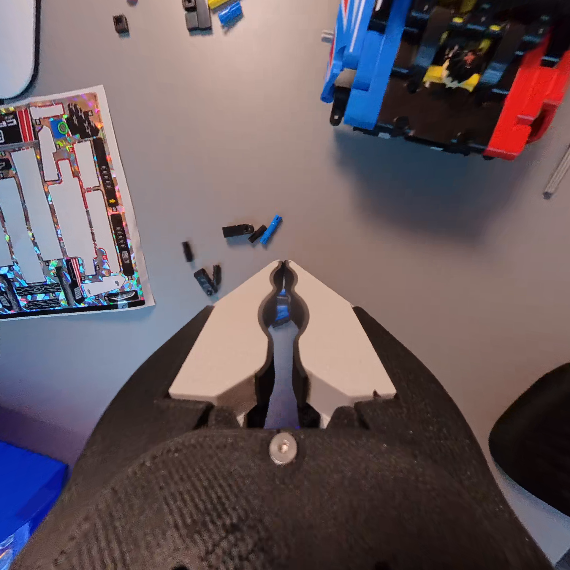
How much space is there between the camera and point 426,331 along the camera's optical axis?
0.19 meters

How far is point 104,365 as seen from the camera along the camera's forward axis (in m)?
0.22

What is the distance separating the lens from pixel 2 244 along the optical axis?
199mm

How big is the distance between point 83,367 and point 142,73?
0.812ft

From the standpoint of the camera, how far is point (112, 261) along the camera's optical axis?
0.633ft

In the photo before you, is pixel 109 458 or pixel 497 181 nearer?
pixel 109 458

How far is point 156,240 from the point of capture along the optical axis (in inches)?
7.53

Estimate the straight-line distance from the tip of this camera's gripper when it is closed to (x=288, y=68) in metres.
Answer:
0.13

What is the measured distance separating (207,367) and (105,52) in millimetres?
227

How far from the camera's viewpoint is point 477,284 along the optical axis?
180 mm

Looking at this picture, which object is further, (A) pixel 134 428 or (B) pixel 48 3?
(B) pixel 48 3

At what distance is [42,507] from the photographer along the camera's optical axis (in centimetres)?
21.4

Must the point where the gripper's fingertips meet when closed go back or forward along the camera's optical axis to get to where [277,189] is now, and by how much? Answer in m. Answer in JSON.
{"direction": "forward", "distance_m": 0.023}

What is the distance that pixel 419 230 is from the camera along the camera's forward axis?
17.5cm

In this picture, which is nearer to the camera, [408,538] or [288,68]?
[408,538]

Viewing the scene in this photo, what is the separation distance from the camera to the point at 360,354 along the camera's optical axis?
0.08 m

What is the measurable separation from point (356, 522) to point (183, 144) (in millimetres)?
212

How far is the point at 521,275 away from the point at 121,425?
248 millimetres

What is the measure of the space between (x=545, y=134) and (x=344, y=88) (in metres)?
0.14

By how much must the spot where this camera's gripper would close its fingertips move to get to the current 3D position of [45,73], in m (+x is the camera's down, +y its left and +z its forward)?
(-0.134, 0.169, 0.015)

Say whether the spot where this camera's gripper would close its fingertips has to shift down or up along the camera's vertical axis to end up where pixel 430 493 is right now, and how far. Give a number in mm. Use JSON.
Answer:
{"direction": "down", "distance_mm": 53}

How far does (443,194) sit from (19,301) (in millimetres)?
357

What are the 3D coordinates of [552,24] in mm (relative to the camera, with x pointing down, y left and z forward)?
(-111, -114, 102)

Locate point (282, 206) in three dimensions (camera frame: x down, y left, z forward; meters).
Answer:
(-0.059, 0.002, 0.178)

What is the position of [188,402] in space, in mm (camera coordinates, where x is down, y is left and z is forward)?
(31, 25, 63)
